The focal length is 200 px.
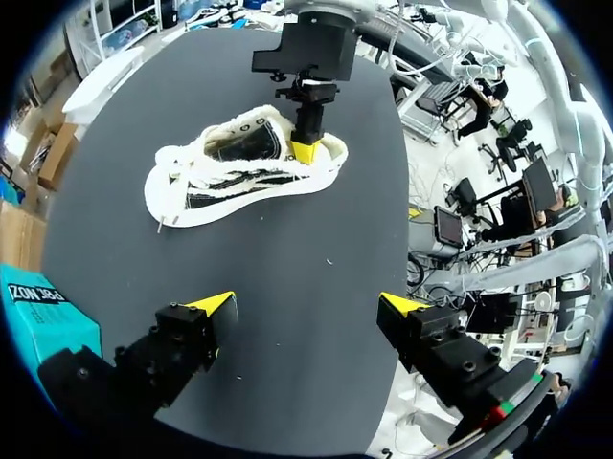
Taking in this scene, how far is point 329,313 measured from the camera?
0.239 meters

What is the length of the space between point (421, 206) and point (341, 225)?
4.570ft

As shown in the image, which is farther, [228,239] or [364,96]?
[364,96]

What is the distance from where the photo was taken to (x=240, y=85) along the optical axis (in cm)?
30.2

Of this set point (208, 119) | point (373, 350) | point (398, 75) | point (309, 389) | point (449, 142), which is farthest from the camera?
point (449, 142)

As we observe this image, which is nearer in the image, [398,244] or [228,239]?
[228,239]

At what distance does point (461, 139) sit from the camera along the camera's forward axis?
6.519 feet

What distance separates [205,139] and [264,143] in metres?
0.061

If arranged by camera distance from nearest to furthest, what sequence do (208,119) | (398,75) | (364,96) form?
1. (208,119)
2. (364,96)
3. (398,75)

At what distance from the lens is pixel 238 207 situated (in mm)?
241

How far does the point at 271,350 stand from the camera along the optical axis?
208 mm

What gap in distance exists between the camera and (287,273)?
9.43 inches

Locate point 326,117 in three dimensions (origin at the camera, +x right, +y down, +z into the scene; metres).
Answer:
(0.032, -0.193, 0.325)

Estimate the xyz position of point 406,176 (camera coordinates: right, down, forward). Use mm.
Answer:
(183, -90, 338)

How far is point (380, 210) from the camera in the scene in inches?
11.80

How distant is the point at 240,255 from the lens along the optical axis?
23.0 centimetres

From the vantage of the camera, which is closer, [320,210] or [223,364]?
[223,364]

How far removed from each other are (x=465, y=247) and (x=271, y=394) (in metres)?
1.213

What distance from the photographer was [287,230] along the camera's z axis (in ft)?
0.832

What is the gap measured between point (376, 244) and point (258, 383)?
0.833ft

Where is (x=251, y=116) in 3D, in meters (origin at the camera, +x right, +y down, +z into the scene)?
(-0.054, -0.104, 0.168)

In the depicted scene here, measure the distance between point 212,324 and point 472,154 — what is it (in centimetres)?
320.5

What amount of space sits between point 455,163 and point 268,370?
2442mm
